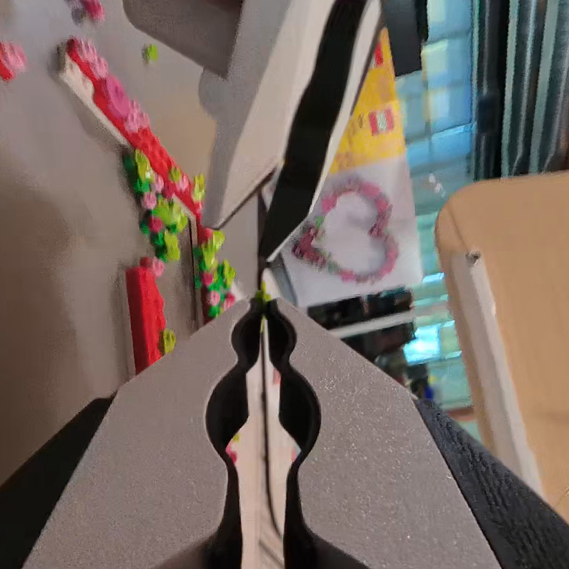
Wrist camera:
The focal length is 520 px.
Depth to the point at 54,408, please. Reply in plain English. Answer: The z-distance from the camera to the point at 54,408 is 145 mm.
If I'm looking through this camera, how far away is the point at 8,79? Reply in plain English. Answer: Along the camera's viewing axis, the point at 8,79 is 158 mm out.
What's the distance to the point at 217,47 from the camera position? Reply in plain English. Answer: The point at 217,47 has a depth from the camera of 149 mm.
How far away does the point at 297,423 sit from the point where this was shot? Reply in plain English. Answer: The depth at the point at 297,423 is 102 mm.
I want to know how far the point at 217,414 is from the camera. Reply in plain English. Answer: The point at 217,414 appears at a camera distance of 94 mm.
